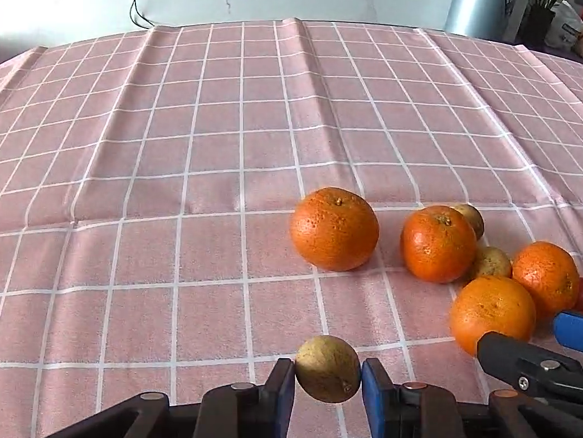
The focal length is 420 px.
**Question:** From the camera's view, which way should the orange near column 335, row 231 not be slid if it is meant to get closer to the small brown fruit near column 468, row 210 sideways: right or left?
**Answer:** left

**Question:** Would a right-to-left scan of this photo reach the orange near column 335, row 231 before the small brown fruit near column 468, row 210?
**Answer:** no

